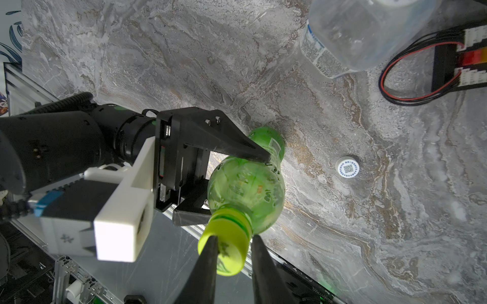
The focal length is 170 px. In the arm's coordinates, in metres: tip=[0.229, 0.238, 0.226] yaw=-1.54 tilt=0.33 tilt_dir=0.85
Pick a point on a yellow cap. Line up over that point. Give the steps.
Yellow cap: pixel (229, 225)
Where the gripper would land: (238, 241)
Offset right in the picture ~ -0.007 m
Offset up in the picture ~ 0.005 m
Picture right, in the arm's axes = (cos(yaw), sin(yaw)) = (cos(-1.54), sin(-1.54)) = (0.031, -1.000)
Picture up, in the arm's axes = (-sin(yaw), cos(yaw)) = (1.000, 0.031)
Move = offset right * picture right + offset up * picture up = -0.007 * (0.031, -1.000) + 0.005 * (1.000, 0.031) = (0.005, 0.007) m
Target = tip + move = (0.229, 0.238) + (0.005, 0.007) = (0.234, 0.245) m
Distance to move = sqrt(0.005**2 + 0.007**2) = 0.009 m
Lined up before moving (within 0.02 m)? 0.009 < 0.02, so yes
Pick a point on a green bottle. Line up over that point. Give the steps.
Green bottle: pixel (246, 185)
Where the gripper would land: (238, 241)
Offset right in the picture ~ -0.005 m (measured parallel to the ground, though from here the point appears right of the landing spot)
Offset up in the picture ~ 0.013 m
Picture right, in the arm's axes = (cos(yaw), sin(yaw)) = (cos(-1.54), sin(-1.54)) = (0.031, -1.000)
Picture up, in the arm's axes = (-sin(yaw), cos(yaw)) = (1.000, 0.031)
Move = offset right * picture right + offset up * picture up = -0.005 * (0.031, -1.000) + 0.013 * (1.000, 0.031) = (0.013, 0.005) m
Target = tip + move = (0.229, 0.238) + (0.013, 0.005) = (0.242, 0.243) m
Distance to move = sqrt(0.013**2 + 0.005**2) = 0.014 m
Lined up before moving (within 0.02 m)? 0.014 < 0.02, so yes
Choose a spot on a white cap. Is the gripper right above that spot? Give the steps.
White cap: pixel (347, 167)
Where the gripper would land: (238, 241)
Offset right in the picture ~ 0.125 m
Offset up in the picture ~ -0.016 m (measured parallel to the ground, though from here the point appears above the landing spot)
Picture right, in the arm's axes = (cos(yaw), sin(yaw)) = (cos(-1.54), sin(-1.54)) = (0.031, -1.000)
Picture up, in the arm's axes = (-sin(yaw), cos(yaw)) = (1.000, 0.031)
Move = offset right * picture right + offset up * picture up = 0.125 * (0.031, -1.000) + (-0.016) * (1.000, 0.031) = (-0.012, -0.125) m
Target = tip + move = (0.229, 0.238) + (-0.012, -0.125) = (0.217, 0.113) m
Distance to move = sqrt((-0.012)**2 + (-0.125)**2) = 0.126 m
Lined up (within 0.02 m)? 0.126 >= 0.02, so no
